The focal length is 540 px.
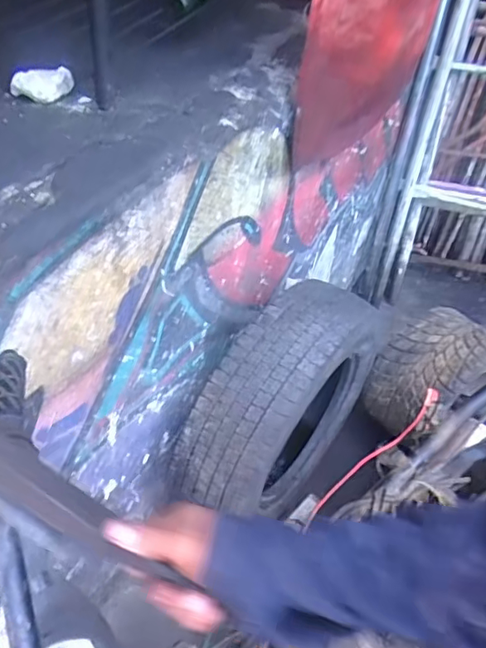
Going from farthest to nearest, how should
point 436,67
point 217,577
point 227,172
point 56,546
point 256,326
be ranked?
point 436,67 > point 256,326 > point 227,172 > point 56,546 > point 217,577

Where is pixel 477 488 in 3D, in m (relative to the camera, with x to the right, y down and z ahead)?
(0.647, 0.453, 1.489)

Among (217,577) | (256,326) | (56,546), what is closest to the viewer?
(217,577)

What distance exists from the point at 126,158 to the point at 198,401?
0.504 meters

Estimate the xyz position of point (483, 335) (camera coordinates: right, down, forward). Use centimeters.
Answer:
(69.9, 3.4, 157.4)

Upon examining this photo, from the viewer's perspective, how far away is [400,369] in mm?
1565

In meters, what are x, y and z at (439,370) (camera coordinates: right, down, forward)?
(0.546, 0.129, 1.504)

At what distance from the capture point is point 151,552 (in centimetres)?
40.4

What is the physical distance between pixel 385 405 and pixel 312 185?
2.200 ft

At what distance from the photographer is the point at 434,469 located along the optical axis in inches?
47.20

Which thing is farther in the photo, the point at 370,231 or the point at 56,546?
the point at 370,231

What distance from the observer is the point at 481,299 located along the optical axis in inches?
96.78

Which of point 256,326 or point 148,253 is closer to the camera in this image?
point 148,253

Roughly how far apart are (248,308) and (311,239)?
36.3 centimetres

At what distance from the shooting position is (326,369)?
1.099 meters

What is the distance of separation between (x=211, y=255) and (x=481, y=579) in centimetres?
80.7

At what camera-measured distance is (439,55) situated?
6.818 ft

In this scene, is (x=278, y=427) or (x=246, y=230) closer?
(x=278, y=427)

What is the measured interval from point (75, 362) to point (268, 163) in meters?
0.623

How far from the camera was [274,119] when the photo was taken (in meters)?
1.129

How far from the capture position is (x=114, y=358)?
0.928m

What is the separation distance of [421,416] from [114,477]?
2.125 feet

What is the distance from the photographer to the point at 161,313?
3.303ft
